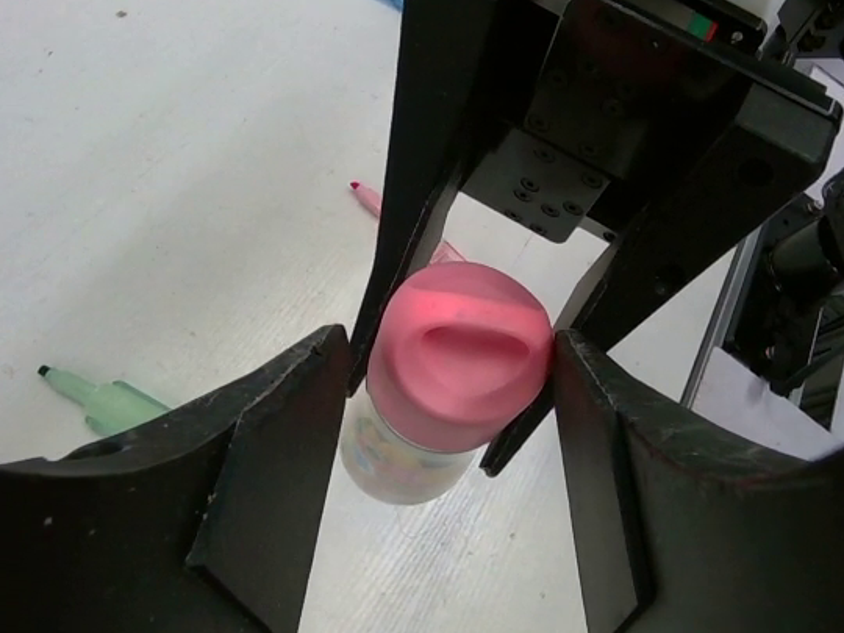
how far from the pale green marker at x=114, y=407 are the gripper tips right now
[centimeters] About 24.8 centimeters.
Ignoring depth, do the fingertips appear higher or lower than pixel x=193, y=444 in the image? In the image, the fingertips appear higher than pixel x=193, y=444.
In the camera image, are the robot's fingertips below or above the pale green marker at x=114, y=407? In the camera image, the robot's fingertips are above the pale green marker at x=114, y=407.
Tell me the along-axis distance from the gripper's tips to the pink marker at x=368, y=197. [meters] The pink marker at x=368, y=197: 0.224 meters.
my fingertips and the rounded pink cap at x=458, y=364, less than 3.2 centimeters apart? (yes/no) Yes.
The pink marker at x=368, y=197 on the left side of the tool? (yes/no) Yes.
